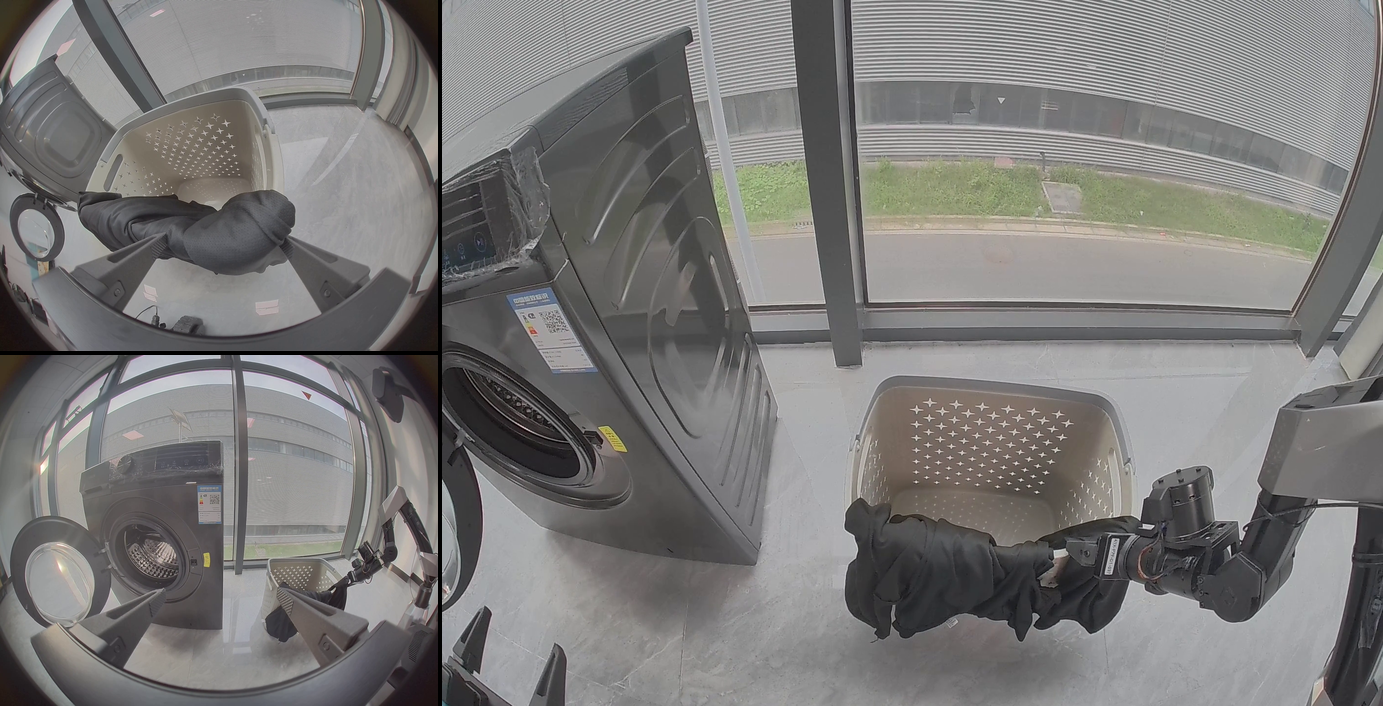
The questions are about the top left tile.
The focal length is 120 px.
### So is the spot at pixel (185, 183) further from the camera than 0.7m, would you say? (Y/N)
N

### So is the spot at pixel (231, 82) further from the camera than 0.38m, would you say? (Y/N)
Y

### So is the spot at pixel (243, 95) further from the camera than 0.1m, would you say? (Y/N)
Y

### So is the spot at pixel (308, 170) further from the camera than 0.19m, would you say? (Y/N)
Y

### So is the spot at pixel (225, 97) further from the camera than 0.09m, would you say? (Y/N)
Y

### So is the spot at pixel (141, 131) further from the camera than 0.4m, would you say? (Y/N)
N

